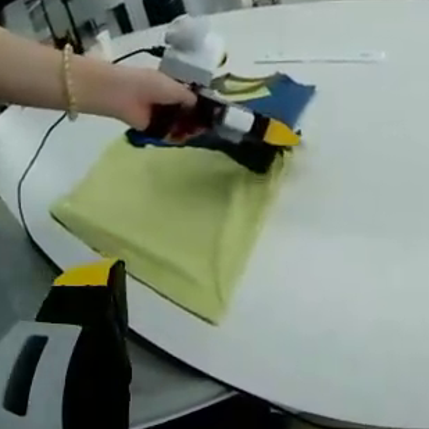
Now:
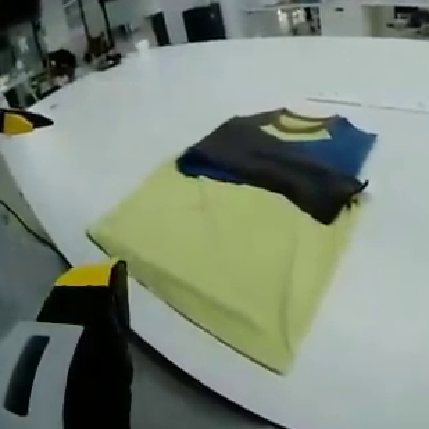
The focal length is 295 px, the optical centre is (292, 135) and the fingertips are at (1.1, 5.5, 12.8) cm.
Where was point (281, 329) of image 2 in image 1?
[213, 279]
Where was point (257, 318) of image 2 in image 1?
[191, 270]
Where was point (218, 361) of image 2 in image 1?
[158, 314]
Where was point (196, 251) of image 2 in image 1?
[140, 213]
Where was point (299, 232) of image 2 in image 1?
[233, 184]
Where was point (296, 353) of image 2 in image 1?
[228, 302]
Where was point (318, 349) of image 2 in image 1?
[252, 298]
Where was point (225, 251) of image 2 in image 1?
[166, 210]
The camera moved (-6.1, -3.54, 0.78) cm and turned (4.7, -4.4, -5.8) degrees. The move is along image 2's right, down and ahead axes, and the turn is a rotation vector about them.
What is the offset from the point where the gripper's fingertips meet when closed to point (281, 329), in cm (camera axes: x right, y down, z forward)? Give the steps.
Match in image 1: (213, 279)
Lens distortion: too large to triangulate
Estimated depth ≈ 23.9 cm
Right of the camera ≈ -1.1 cm
Down from the camera ≈ 18.7 cm
From the fingertips = (right, down, depth) − fingertips = (-1.1, 18.7, 23.9) − (1.1, 5.5, 12.8) = (-2.2, 13.2, 11.1) cm
Between the fingers? no
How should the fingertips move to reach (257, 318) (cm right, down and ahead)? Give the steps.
Match in image 1: (191, 270)
Lens distortion: too large to triangulate
Estimated depth ≈ 25.2 cm
Right of the camera ≈ -3.5 cm
Down from the camera ≈ 18.3 cm
From the fingertips = (right, down, depth) − fingertips = (-3.5, 18.3, 25.2) − (1.1, 5.5, 12.8) = (-4.6, 12.8, 12.4) cm
Between the fingers? no
